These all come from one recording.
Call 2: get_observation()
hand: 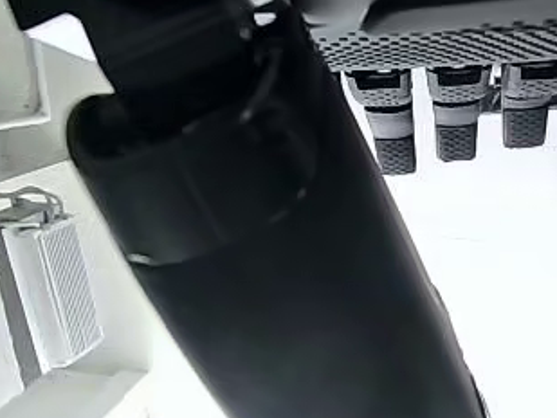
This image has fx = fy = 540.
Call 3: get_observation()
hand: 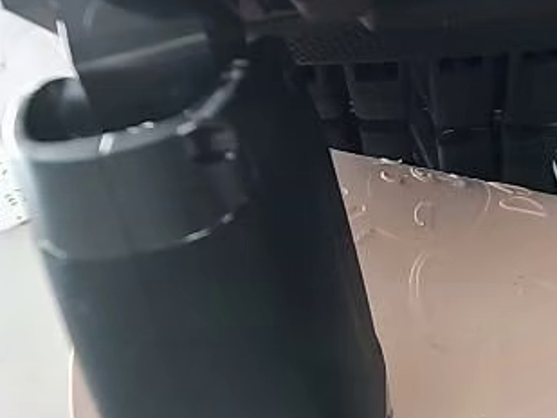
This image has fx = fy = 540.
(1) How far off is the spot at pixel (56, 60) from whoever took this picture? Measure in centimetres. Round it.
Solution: ~77 centimeters
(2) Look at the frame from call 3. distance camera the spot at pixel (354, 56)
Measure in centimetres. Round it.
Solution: ~7 centimeters
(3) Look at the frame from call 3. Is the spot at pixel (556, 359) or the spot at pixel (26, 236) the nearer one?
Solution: The spot at pixel (556, 359)
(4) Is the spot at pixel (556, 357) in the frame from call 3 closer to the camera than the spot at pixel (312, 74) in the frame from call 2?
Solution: Nope
